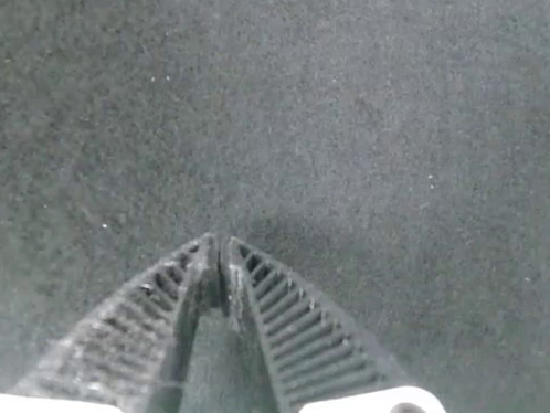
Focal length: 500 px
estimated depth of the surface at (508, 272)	14.9 cm
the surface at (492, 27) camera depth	15.6 cm
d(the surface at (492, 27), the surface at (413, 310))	9.0 cm
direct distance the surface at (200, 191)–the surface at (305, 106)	4.0 cm
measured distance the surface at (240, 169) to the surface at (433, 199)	5.7 cm
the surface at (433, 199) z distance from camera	14.9 cm
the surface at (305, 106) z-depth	14.7 cm
